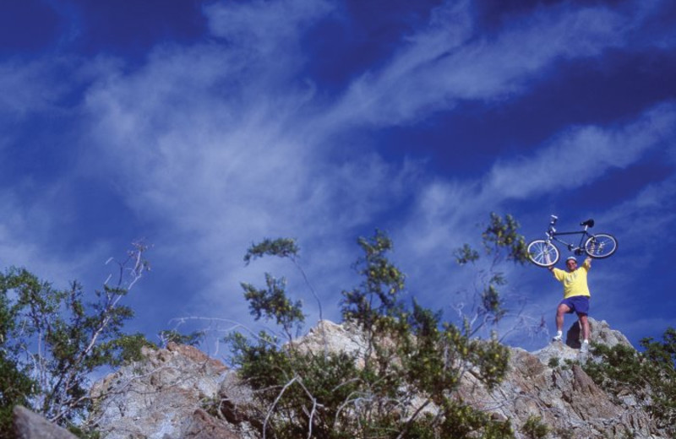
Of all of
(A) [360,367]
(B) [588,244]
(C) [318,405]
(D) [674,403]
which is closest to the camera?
(C) [318,405]

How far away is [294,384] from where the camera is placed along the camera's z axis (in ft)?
47.0

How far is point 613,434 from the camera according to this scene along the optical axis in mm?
21016

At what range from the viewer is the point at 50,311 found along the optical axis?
59.3 feet

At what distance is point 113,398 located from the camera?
17.4 m

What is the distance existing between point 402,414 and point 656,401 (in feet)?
38.5

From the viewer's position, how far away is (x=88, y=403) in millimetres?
18156

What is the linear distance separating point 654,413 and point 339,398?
1312 cm

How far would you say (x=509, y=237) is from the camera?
14906 mm

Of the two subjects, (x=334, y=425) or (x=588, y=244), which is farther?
(x=588, y=244)

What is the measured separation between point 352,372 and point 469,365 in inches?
102

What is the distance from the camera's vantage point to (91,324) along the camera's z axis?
60.8ft

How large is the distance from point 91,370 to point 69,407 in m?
1.82

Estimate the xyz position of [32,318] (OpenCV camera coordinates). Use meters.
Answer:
(-7.91, 2.57, 17.73)

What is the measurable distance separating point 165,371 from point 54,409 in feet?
12.4

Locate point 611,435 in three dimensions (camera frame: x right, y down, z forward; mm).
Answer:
(8332, 6581, 20875)

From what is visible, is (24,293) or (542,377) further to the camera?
(542,377)

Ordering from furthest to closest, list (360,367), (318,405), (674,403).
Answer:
(674,403), (360,367), (318,405)

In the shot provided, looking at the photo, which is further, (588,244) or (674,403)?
(588,244)

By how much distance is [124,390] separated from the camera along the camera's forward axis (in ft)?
58.9

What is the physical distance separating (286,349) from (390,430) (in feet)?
9.49

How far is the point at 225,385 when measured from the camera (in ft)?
57.5

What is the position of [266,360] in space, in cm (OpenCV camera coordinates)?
(-155, 307, 1485)
